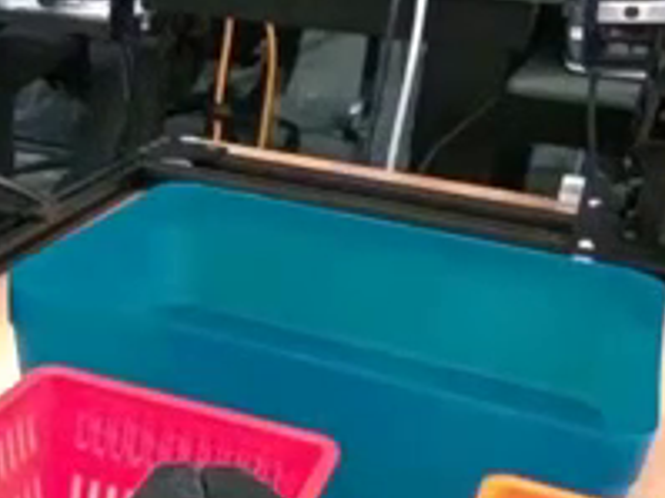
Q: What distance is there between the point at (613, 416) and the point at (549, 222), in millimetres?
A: 288 millimetres
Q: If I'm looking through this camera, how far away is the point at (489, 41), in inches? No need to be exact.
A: 42 inches
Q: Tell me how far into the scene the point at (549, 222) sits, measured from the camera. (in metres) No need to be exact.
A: 0.81 metres
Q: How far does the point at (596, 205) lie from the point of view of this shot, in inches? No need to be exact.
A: 31 inches
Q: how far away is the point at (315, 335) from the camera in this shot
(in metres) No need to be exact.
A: 0.59 metres
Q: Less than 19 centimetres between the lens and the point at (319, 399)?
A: nope
